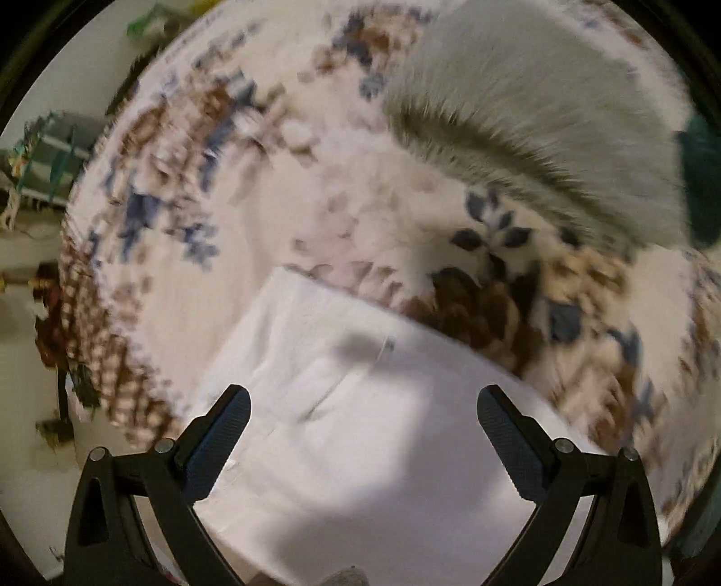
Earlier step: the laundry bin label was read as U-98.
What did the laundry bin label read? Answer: The laundry bin label read U-98.
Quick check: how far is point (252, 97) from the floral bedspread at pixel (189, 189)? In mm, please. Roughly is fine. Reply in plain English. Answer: Approximately 118 mm.
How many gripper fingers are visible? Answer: Two fingers
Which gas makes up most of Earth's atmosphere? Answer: Nitrogen
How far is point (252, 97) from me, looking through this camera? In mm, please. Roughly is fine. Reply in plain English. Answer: That's 211 mm.
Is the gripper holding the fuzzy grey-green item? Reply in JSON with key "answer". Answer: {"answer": "no"}
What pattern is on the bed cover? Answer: It has a floral pattern with brown and blue flowers and leaves.
